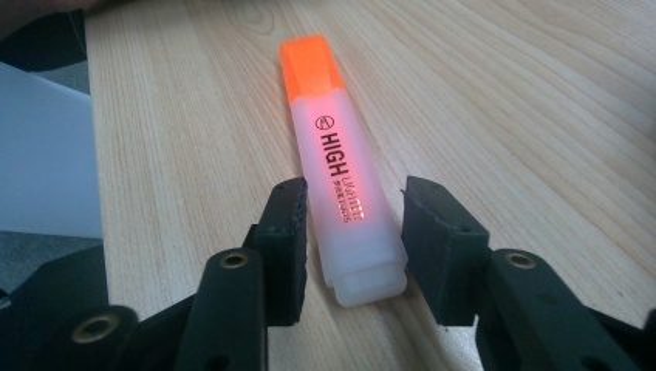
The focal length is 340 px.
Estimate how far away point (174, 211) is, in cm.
13.0
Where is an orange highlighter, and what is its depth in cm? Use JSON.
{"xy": [356, 229], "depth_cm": 10.5}
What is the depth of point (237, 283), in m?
0.06
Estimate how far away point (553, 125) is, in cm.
13.1
